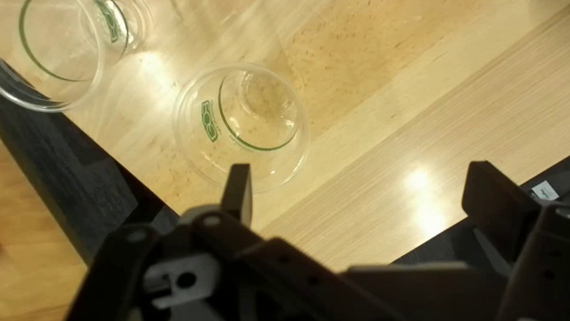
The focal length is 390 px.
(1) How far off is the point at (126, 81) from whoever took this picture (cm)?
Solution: 37.8 cm
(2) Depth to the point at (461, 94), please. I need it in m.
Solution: 0.343 m
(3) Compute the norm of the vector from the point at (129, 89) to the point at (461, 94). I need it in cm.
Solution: 31.0 cm
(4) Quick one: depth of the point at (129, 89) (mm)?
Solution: 381 mm
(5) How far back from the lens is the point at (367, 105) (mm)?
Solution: 358 mm
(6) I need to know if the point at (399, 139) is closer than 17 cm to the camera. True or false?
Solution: false
